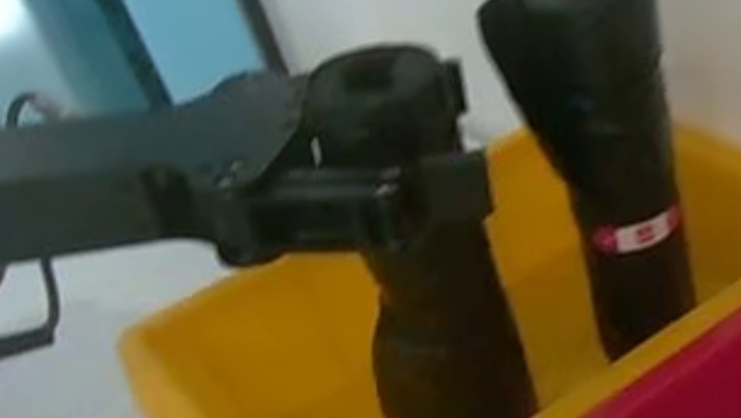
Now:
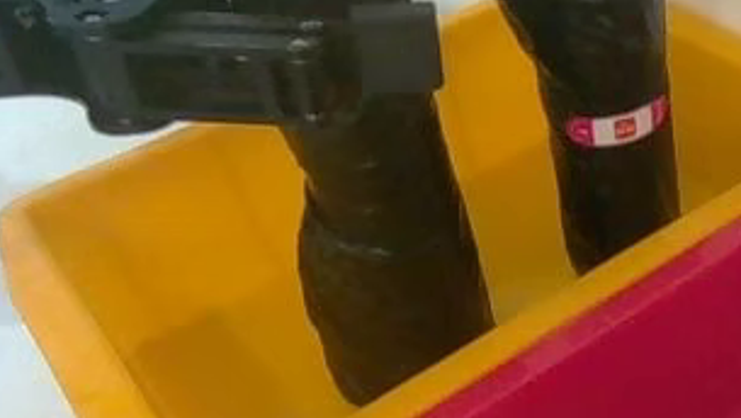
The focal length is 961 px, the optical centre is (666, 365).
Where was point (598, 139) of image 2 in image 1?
[622, 246]
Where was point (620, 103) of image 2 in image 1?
[639, 214]
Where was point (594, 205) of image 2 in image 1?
[621, 302]
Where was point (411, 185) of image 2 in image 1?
[469, 294]
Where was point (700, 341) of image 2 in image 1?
[718, 411]
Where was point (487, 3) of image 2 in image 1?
[521, 135]
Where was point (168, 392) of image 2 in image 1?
out of view
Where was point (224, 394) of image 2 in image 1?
out of view
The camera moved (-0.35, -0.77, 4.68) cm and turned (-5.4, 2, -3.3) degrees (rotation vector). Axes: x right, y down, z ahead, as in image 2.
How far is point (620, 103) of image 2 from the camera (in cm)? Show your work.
In image 1: (639, 214)
Lens distortion: small
With the camera's turn undone = (639, 214) rotated by (5.4, -2, 3.3) degrees = (616, 117)
Parallax in y = 117 - 103 = 14 px
Pixels from centre = 117 - 365 = -248 px
Depth = (focal length * move down - pixels from centre * move ahead) / parallax = (961 * (-0.77) - (-248) * 4.68) / 14 = (-739.97 - (-1160.64)) / 14 = 420.67 / 14 = 30.0 cm
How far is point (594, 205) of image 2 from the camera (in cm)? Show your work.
In image 1: (621, 302)
Lens distortion: small
With the camera's turn undone = (621, 302) rotated by (5.4, -2, 3.3) degrees = (593, 206)
Parallax in x = 593 - 594 = -1 px, too small to triangulate
Depth by eye ~ 32.3 cm
